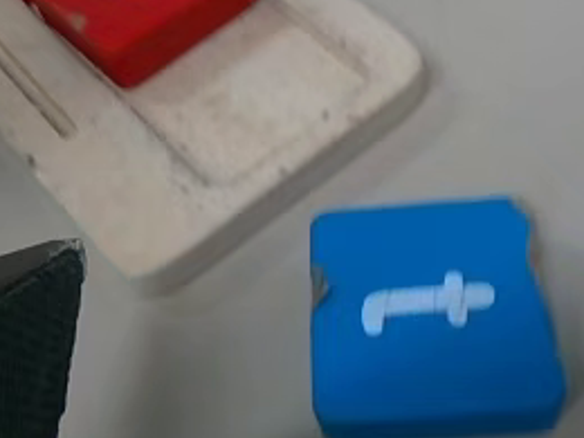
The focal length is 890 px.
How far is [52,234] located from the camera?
0.14 meters

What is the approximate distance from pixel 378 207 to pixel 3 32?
3.21 inches

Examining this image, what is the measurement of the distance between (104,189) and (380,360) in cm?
5.3

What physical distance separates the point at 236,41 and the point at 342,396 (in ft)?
0.22

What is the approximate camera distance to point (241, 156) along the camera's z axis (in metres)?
0.13

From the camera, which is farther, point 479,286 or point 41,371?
point 479,286

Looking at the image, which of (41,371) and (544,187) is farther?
(544,187)

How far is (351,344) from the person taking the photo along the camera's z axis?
11.0 centimetres

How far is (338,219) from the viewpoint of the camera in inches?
4.78

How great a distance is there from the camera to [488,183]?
0.13 metres

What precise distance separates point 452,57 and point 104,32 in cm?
5.7

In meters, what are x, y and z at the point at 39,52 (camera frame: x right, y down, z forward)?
(-0.044, -0.029, 0.155)

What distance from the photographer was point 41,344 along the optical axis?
8.8 cm

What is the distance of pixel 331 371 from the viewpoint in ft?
0.36

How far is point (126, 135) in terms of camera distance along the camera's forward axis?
0.14 metres

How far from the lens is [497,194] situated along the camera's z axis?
0.12 metres

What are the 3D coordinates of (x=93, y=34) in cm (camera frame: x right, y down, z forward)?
(-3.3, -3.1, 14.7)

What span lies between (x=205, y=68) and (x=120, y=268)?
38mm

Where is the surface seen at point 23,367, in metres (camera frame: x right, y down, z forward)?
(-0.025, 0.014, 0.083)
